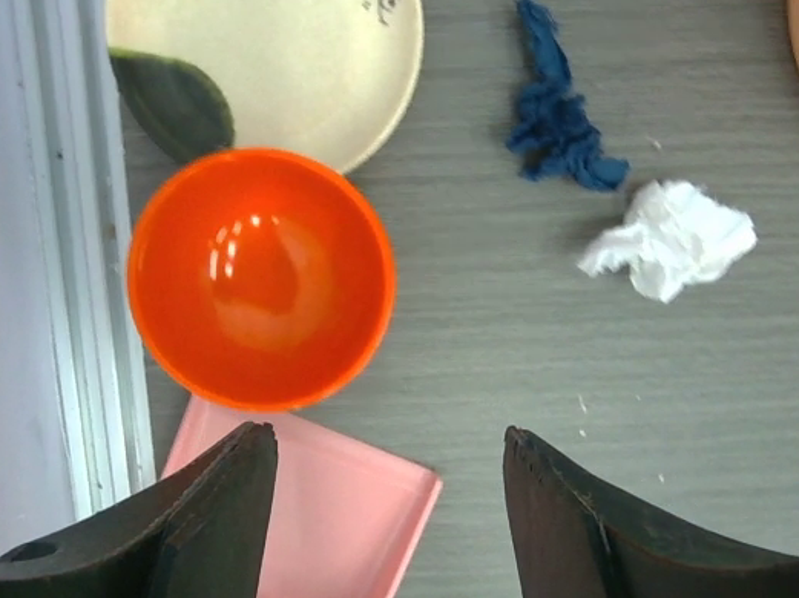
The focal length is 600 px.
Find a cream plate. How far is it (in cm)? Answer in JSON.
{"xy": [278, 60], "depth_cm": 30.1}
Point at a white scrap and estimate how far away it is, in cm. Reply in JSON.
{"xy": [672, 239], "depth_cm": 30.6}
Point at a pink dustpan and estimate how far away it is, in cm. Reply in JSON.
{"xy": [324, 558], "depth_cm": 35.1}
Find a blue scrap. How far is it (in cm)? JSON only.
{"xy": [557, 106], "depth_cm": 29.6}
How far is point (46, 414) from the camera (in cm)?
36.5
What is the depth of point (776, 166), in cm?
31.9
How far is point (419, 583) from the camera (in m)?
0.356
